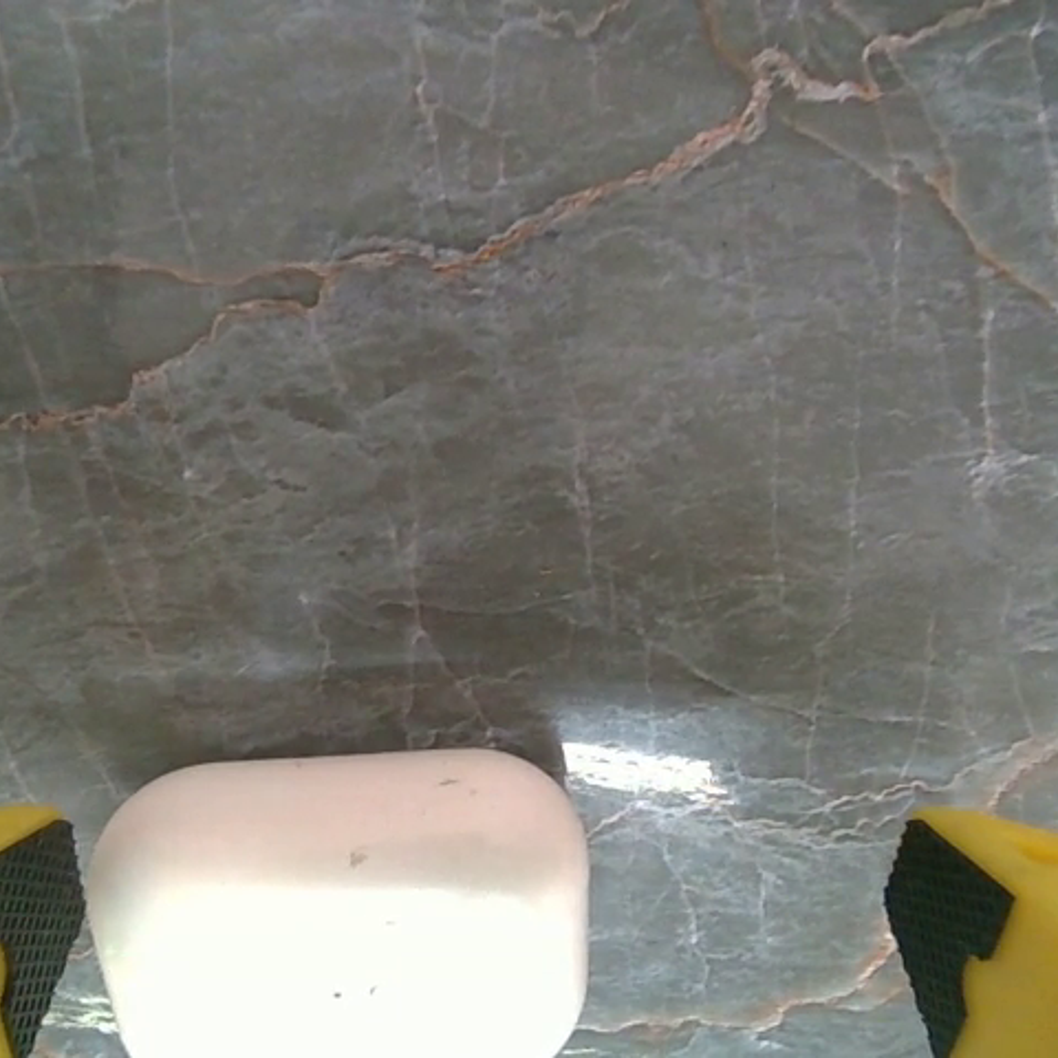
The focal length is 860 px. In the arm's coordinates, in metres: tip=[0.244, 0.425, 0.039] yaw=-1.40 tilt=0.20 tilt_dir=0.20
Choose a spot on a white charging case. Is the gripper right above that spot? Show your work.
White charging case: pixel (344, 904)
Spot straight below the gripper: (484, 828)
Gap right in the picture ~ -0.015 m
Gap up in the picture ~ -0.007 m
Picture right, in the arm's axes = (cos(yaw), sin(yaw)) = (cos(-1.40), sin(-1.40)) = (0.170, -0.985)
Picture up, in the arm's axes = (-sin(yaw), cos(yaw)) = (0.985, 0.170)
Move = gap right * picture right + gap up * picture up = -0.015 * (0.170, -0.985) + (-0.007) * (0.985, 0.170) = (-0.009, 0.014) m
New position = tip + move = (0.244, 0.425) + (-0.009, 0.014) = (0.235, 0.439) m
Distance to move = sqrt((-0.009)**2 + 0.014**2) = 0.017 m
Lined up (within 0.02 m)? 0.017 < 0.02, so yes
